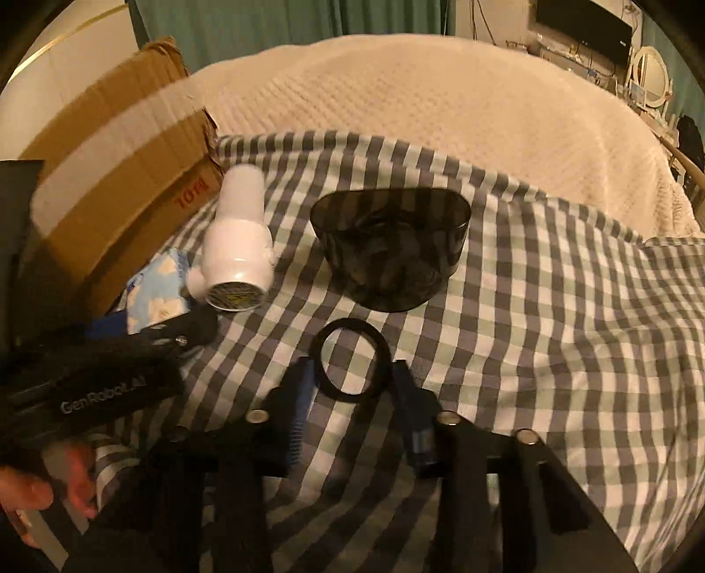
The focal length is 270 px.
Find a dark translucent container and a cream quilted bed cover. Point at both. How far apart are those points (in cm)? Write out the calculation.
Dark translucent container: at (390, 247), depth ≈ 11.8 cm
Cream quilted bed cover: at (441, 102), depth ≈ 19.1 cm
Gap in the image plane ≈ 16.6 cm
Depth gap = 19.1 − 11.8 = 7.3 cm
Total distance = √(gap in the image plane² + depth gap²) = √(16.6² + 7.3²) = 18.1 cm
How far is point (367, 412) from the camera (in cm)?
11.4
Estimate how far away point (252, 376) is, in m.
0.125
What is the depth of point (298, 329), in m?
0.137
